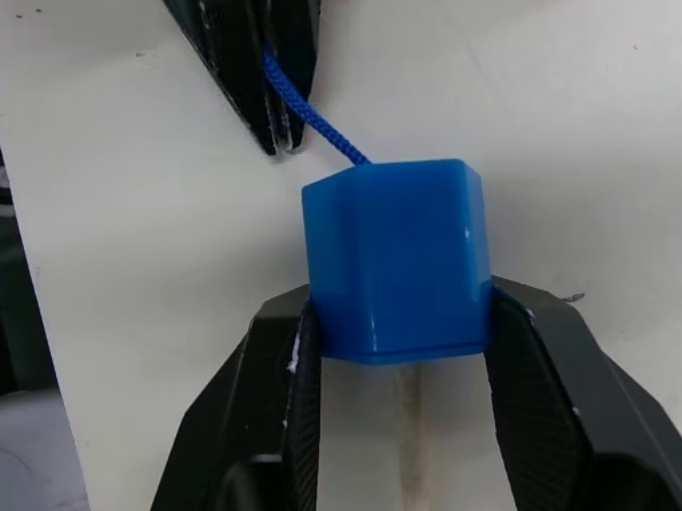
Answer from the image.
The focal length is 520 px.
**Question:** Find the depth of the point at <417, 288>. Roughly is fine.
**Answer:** 0.08 meters

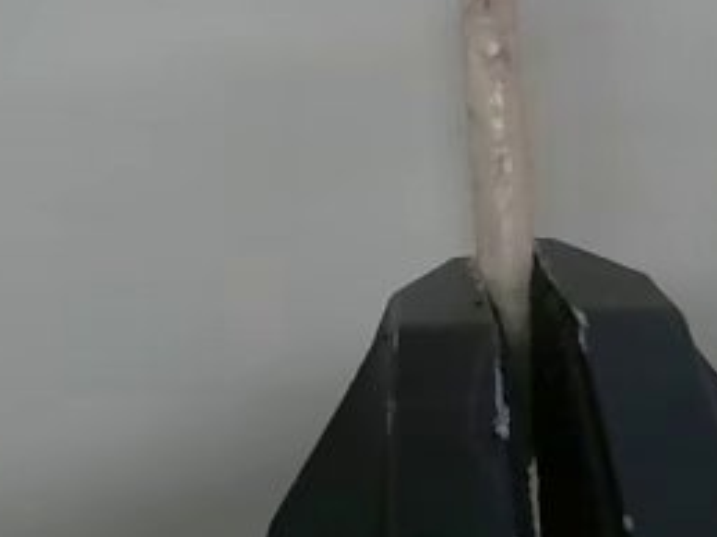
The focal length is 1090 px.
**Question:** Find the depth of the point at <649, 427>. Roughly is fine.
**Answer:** 0.07 meters

